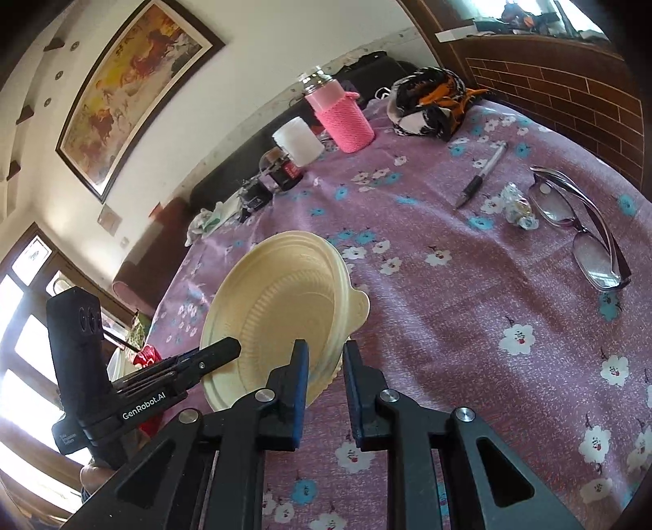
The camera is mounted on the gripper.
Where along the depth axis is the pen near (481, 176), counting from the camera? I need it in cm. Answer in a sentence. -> In this image, the depth of the pen near (481, 176) is roughly 20.7 centimeters.
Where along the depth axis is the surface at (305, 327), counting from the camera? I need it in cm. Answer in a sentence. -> In this image, the depth of the surface at (305, 327) is roughly 17.9 centimeters.
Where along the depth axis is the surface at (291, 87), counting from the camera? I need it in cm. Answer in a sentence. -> In this image, the depth of the surface at (291, 87) is roughly 134.7 centimeters.
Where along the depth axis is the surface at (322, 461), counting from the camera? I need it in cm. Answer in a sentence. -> In this image, the depth of the surface at (322, 461) is roughly 14.2 centimeters.
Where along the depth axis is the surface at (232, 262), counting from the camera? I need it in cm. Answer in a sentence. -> In this image, the depth of the surface at (232, 262) is roughly 44.8 centimeters.
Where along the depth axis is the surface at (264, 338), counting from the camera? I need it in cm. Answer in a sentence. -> In this image, the depth of the surface at (264, 338) is roughly 19.8 centimeters.
